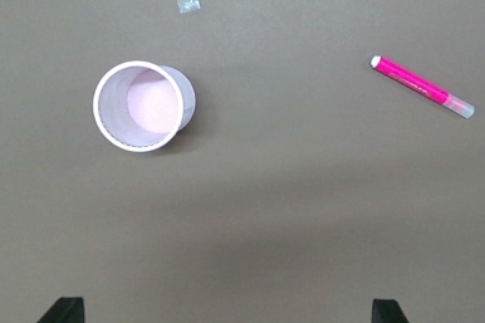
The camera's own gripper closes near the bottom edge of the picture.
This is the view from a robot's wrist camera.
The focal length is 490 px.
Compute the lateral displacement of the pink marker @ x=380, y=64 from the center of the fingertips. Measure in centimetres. That's 14.7 cm to the right.
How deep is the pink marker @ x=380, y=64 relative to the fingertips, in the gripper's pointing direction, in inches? Looks like 16.0 in.
